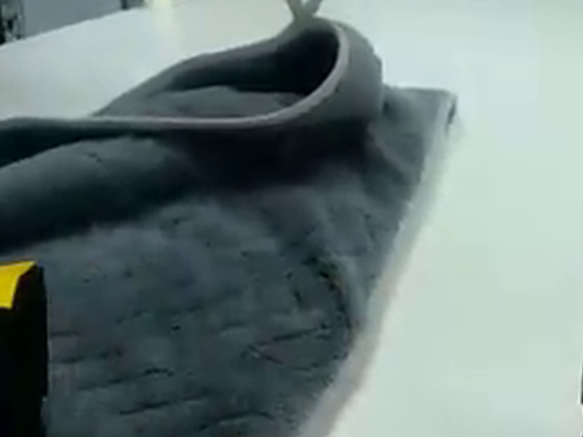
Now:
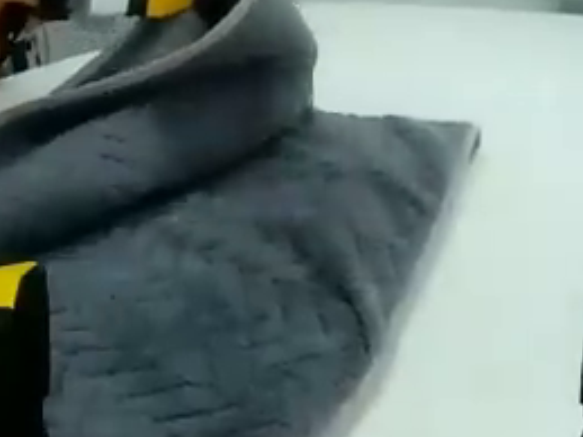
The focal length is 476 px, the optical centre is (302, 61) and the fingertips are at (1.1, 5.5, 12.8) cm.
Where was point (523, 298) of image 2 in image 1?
[508, 272]
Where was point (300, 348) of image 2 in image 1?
[276, 328]
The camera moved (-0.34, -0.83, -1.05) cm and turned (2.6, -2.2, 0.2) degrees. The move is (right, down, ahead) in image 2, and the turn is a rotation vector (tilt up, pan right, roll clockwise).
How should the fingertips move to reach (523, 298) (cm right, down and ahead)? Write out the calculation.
Same point in image 1: (508, 272)
Lens distortion: too large to triangulate
Depth by eye: about 18.5 cm
Right of the camera: about 10.3 cm
Down from the camera: about 11.0 cm
From the fingertips = (right, down, depth) - fingertips = (10.3, 11.0, 18.5) - (1.1, 5.5, 12.8) = (9.2, 5.5, 5.7) cm
If I closed now, would that point be between the fingertips? no
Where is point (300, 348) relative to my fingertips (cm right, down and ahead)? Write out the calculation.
Same point in image 1: (276, 328)
Lens distortion: too large to triangulate
Depth by eye: about 16.9 cm
Right of the camera: about -0.1 cm
Down from the camera: about 11.7 cm
From the fingertips = (right, down, depth) - fingertips = (-0.1, 11.7, 16.9) - (1.1, 5.5, 12.8) = (-1.2, 6.2, 4.1) cm
If I closed now, would that point be between the fingertips? no
